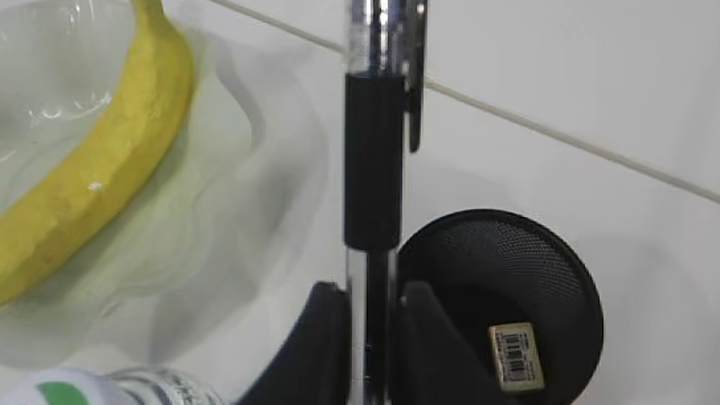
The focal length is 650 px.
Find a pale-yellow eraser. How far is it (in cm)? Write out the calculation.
Pixel: (515, 354)
Edges: (509, 324), (524, 392)
Size in the image = sqrt((524 - 509)^2 + (392 - 324)^2) = 70 px
True size ≈ 3.4 cm
Distance from the camera = focal length * true size / size in the image = 650 * 3.4 / 70 = 31.6 cm
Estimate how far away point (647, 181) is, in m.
0.380
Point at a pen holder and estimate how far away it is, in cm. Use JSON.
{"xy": [545, 271], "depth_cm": 28.1}
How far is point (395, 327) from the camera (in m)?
0.101
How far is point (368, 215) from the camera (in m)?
0.106
